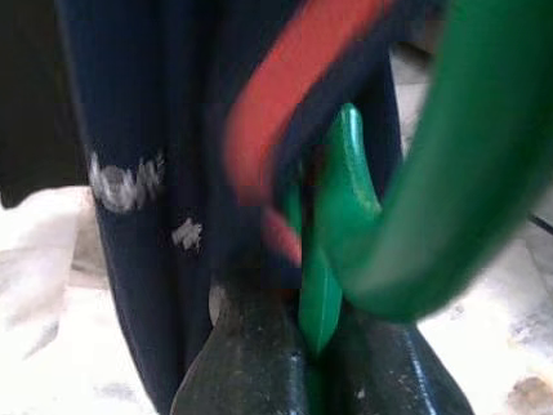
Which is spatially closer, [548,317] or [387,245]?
[387,245]

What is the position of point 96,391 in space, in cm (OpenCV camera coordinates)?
(-29.8, 30.3, 81.9)

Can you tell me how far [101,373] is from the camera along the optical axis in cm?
83.8

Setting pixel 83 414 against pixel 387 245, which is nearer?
pixel 387 245

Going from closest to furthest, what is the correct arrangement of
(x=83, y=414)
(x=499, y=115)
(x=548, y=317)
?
1. (x=499, y=115)
2. (x=83, y=414)
3. (x=548, y=317)

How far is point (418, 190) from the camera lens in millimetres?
71

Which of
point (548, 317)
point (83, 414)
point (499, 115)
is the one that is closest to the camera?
point (499, 115)

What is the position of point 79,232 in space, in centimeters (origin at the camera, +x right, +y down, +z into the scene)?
(-39.6, 5.2, 102.3)

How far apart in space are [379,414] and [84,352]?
893mm

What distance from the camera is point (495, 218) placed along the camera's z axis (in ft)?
0.224

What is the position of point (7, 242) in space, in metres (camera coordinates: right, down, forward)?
(-0.530, 0.070, 0.994)

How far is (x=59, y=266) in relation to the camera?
38.05 inches

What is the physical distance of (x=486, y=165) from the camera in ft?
0.211

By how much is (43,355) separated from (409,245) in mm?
912

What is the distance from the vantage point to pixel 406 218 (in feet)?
0.244

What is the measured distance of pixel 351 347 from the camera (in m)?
0.067

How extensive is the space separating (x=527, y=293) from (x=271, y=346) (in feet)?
3.534

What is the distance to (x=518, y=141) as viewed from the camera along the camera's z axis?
0.062m

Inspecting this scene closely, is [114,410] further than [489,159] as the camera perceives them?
Yes

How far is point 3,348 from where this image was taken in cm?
85.0

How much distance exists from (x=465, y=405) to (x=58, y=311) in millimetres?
946

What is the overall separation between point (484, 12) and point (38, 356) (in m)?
0.936
